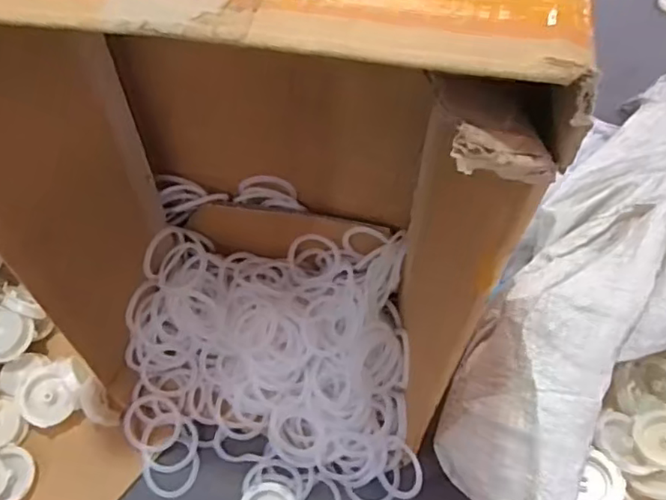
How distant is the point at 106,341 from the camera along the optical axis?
0.556 m

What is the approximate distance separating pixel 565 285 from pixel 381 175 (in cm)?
19.0

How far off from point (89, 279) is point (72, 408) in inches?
7.28

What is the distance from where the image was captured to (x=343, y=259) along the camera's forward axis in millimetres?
603

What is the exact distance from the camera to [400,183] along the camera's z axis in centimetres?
52.8

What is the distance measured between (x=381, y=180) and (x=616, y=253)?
0.747 feet

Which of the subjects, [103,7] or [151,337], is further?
[151,337]

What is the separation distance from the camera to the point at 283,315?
0.574 m

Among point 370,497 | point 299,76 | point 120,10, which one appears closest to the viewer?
point 120,10

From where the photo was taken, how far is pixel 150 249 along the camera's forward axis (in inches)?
22.44

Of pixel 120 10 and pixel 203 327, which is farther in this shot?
pixel 203 327

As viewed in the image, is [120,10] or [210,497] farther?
[210,497]

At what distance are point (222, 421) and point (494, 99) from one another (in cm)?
47.5

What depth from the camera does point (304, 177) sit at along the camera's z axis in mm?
557

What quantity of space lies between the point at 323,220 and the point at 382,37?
0.402 meters

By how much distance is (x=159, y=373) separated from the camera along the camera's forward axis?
2.019 feet

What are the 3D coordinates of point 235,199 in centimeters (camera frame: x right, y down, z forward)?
(-10.2, -5.1, 59.2)

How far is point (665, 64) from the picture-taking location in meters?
0.946

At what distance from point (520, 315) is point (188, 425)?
347 millimetres

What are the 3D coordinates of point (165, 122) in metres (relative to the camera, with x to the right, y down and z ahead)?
(-0.157, -0.117, 0.531)

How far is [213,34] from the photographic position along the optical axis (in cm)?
20.9

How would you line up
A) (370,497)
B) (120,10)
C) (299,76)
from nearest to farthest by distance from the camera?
(120,10)
(299,76)
(370,497)

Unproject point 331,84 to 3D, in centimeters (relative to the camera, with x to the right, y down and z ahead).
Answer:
(-0.3, -12.6, 44.8)
